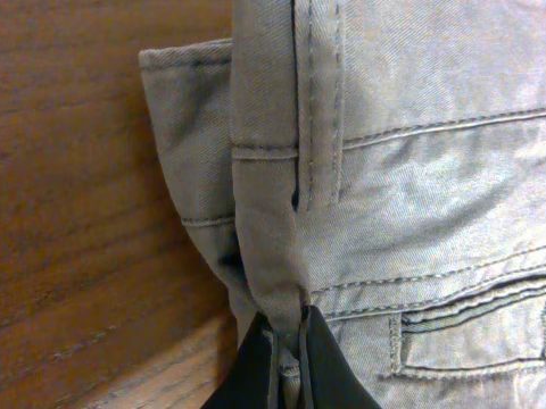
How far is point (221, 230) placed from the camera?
0.308 feet

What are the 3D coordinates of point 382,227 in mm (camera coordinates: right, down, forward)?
(33, 7, 108)

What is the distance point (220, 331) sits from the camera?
106mm

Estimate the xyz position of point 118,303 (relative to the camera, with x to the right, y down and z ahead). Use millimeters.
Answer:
(-37, 24, 90)

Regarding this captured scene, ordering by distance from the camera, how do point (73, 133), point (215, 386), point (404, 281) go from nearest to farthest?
point (215, 386)
point (73, 133)
point (404, 281)

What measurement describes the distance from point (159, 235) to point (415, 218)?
0.243 ft

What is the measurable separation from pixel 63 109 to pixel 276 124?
0.047 meters

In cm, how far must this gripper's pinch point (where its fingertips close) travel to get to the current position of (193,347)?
2.6

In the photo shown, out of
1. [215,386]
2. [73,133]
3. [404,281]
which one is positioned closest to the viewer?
[215,386]

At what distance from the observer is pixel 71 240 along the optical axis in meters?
0.084

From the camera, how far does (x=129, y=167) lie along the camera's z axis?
0.090 meters

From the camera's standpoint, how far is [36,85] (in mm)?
79

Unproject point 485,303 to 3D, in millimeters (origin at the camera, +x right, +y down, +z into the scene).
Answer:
(77, 36, 131)

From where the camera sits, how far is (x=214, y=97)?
8.9 centimetres

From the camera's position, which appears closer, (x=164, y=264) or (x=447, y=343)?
(x=164, y=264)

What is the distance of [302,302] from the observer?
3.60 inches

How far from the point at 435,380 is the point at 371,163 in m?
0.083

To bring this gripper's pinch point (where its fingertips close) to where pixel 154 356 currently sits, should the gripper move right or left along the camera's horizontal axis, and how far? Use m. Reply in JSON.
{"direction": "left", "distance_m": 0.034}

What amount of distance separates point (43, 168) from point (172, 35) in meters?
0.045

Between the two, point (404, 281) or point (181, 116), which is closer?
point (181, 116)

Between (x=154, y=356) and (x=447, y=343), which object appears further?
(x=447, y=343)

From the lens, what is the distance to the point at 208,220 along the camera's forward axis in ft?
0.305

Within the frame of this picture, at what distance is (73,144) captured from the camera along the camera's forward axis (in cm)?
8.3

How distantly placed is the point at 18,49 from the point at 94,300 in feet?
0.185

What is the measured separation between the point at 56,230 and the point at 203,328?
0.149ft

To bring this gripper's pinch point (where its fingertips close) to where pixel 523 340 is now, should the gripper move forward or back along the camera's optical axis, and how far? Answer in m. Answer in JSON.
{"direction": "forward", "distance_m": 0.044}

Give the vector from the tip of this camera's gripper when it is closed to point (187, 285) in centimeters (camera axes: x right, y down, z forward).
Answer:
(-2.6, -1.3, 0.5)
